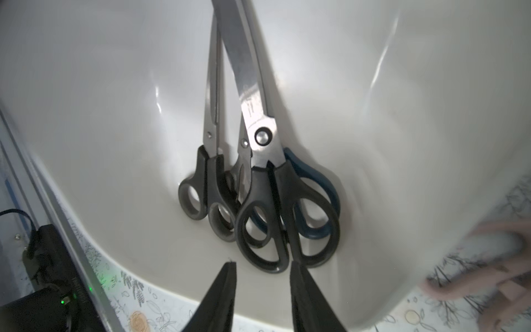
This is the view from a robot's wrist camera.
Question: Straight-line distance from the fingertips of the gripper to the dark blue handle located at (x=305, y=171): at most 95 millimetres? (yes/no)
Answer: yes

Question: If the gripper's fingertips can go 70 millimetres, is the scissors located at (x=277, y=189) close enough to reach in a straight line? (yes/no)
Answer: yes

